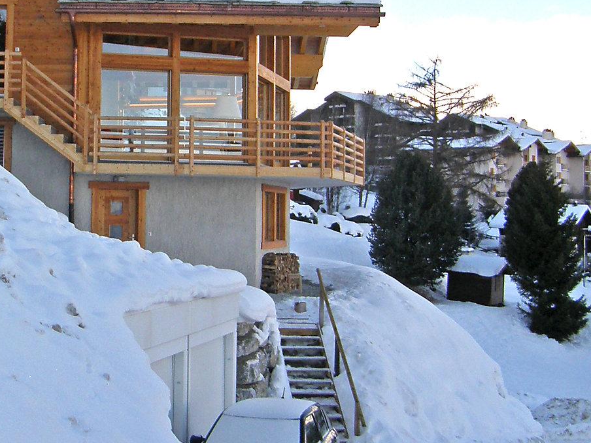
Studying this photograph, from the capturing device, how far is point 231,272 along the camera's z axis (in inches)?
637

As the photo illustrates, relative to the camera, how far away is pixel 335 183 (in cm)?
2313

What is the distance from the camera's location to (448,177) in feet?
164

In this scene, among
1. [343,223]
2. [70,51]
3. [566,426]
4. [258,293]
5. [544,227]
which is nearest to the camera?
[258,293]

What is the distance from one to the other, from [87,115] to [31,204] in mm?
8285

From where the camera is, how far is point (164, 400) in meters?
9.97

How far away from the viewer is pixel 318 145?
21.7 metres

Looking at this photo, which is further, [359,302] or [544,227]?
[544,227]

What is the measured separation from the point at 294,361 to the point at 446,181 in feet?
95.6

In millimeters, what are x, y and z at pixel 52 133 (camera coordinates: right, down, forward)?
(-5400, -1932, 20261)

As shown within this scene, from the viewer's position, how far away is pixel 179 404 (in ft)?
44.0

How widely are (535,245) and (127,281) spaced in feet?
89.9

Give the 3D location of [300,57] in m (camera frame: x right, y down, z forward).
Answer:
(0.16, -4.92, 27.92)

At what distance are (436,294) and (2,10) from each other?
74.7 ft

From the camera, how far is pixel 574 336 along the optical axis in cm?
3697

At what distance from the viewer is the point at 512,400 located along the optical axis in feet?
79.6

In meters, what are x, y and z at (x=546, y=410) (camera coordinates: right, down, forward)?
(7.16, 5.41, 29.38)

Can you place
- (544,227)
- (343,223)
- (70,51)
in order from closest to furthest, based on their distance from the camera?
(70,51)
(544,227)
(343,223)

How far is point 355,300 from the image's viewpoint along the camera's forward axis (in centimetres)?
2254

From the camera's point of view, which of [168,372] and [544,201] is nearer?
[168,372]

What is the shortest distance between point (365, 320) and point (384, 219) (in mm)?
16024

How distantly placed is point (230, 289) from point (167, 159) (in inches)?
242

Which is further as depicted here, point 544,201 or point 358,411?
point 544,201
